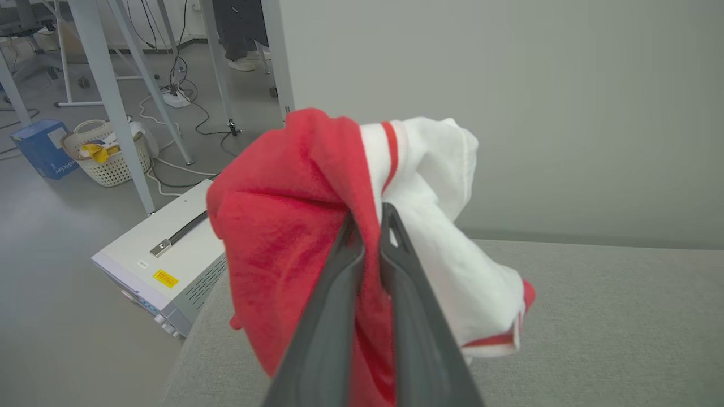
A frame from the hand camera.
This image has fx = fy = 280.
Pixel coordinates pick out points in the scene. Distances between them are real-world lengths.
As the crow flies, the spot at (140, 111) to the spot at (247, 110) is 55 cm.
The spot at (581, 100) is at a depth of 41 cm.
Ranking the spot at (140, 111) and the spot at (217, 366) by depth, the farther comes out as the spot at (140, 111).
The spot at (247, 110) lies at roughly 139 cm from the camera.
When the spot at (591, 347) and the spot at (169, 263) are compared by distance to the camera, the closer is the spot at (591, 347).
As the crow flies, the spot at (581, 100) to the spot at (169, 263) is 79 cm.
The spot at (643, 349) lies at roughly 27 cm from the camera.
